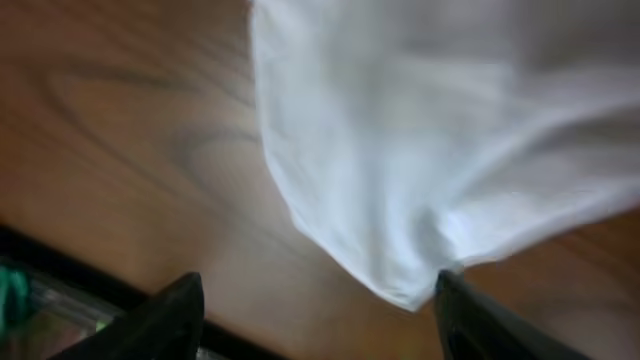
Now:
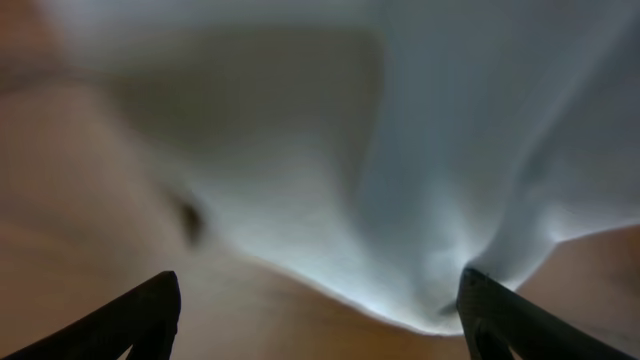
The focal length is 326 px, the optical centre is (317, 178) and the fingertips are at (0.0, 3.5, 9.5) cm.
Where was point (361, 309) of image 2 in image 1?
[363, 283]
